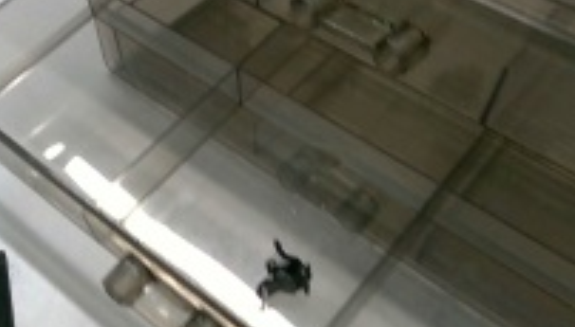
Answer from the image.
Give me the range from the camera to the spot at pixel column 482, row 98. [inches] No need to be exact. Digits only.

6

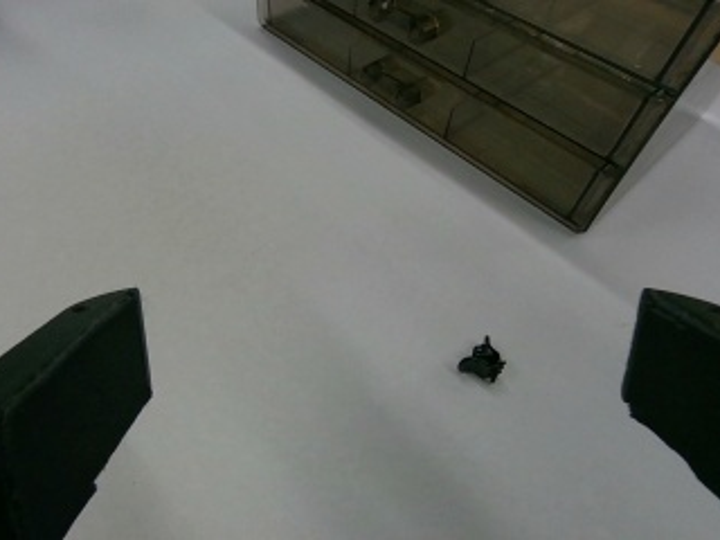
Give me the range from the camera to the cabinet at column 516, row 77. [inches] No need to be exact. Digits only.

8

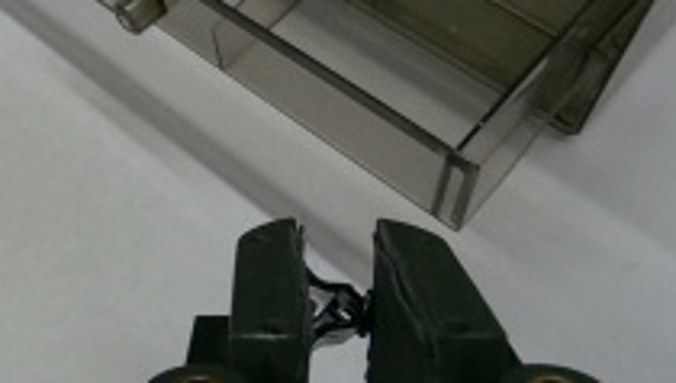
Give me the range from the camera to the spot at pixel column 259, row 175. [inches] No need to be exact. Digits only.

9

